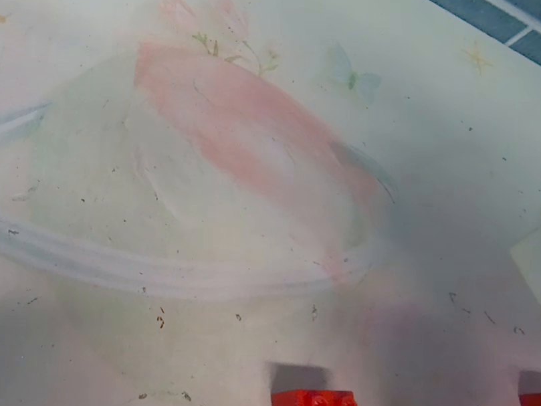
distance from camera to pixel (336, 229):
28.6 cm
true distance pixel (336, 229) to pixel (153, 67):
13.4 cm
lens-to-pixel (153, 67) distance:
25.7 cm
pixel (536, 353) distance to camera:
34.4 cm
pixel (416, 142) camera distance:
36.4 cm
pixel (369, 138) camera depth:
33.7 cm
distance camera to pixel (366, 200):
31.0 cm
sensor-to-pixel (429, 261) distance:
32.1 cm
